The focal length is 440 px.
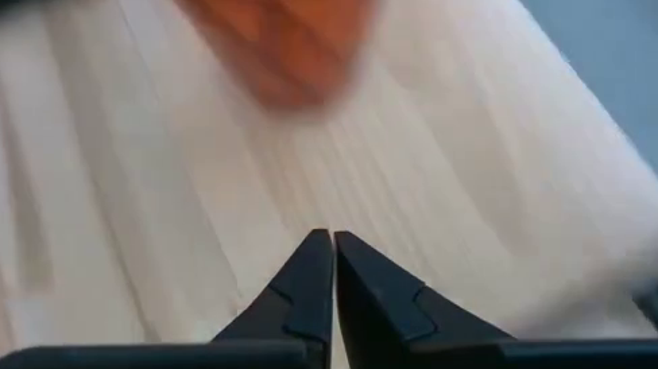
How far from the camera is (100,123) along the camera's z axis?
38.7cm

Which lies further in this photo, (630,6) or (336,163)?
(630,6)

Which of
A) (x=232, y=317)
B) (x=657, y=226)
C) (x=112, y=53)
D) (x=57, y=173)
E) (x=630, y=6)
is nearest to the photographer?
(x=657, y=226)

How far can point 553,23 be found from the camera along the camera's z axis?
1347 mm

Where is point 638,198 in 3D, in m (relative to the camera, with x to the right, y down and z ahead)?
(0.141, 0.006, 0.209)

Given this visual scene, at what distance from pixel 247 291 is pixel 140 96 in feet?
0.88

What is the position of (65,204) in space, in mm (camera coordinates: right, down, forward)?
(-231, 17, 368)

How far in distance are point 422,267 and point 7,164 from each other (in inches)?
15.05

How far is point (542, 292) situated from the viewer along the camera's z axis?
0.655 ft

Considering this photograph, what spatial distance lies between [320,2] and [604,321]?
20.9cm

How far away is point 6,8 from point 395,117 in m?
0.44

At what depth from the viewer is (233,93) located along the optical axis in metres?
0.23

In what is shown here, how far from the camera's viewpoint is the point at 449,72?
0.23m

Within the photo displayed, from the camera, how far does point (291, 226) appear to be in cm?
21.0

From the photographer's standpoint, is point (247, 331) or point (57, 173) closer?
point (247, 331)

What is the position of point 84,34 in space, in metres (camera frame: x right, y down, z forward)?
(-0.242, -0.148, 0.412)

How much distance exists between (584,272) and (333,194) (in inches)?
4.58

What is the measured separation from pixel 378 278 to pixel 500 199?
148mm

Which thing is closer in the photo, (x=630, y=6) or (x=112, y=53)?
(x=112, y=53)

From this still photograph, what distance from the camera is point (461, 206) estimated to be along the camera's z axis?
0.691 feet

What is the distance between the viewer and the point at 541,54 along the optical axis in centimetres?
22.9

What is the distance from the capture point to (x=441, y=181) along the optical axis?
0.21m

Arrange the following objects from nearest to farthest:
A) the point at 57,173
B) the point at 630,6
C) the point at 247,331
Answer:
the point at 247,331 → the point at 57,173 → the point at 630,6
